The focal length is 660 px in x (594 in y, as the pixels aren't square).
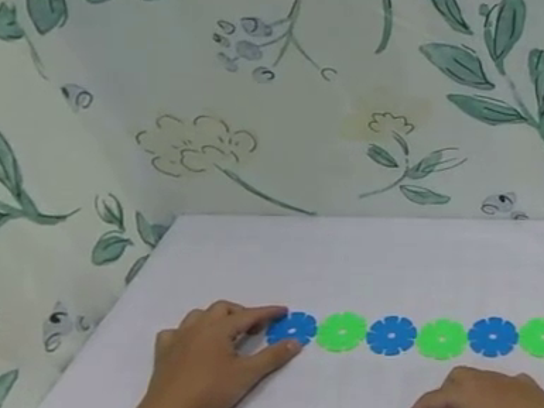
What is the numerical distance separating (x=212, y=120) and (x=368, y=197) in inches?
7.60

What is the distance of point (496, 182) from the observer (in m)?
0.71

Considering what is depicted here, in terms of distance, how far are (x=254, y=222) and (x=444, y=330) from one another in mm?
286

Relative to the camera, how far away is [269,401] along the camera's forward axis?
0.63 m

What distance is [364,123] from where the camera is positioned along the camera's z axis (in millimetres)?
700

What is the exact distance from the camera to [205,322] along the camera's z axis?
674 millimetres

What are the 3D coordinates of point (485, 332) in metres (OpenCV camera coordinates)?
(0.196, 0.138, 0.619)

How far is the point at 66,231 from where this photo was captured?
727mm

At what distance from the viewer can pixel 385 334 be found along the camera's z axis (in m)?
0.66

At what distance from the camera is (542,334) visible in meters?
0.60

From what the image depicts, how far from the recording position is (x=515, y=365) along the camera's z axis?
23.33 inches

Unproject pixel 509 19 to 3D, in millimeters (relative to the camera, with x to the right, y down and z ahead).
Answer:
(209, -188, 570)

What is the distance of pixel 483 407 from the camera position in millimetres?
479

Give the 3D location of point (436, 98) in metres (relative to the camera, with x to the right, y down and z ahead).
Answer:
(0.158, -0.117, 0.649)
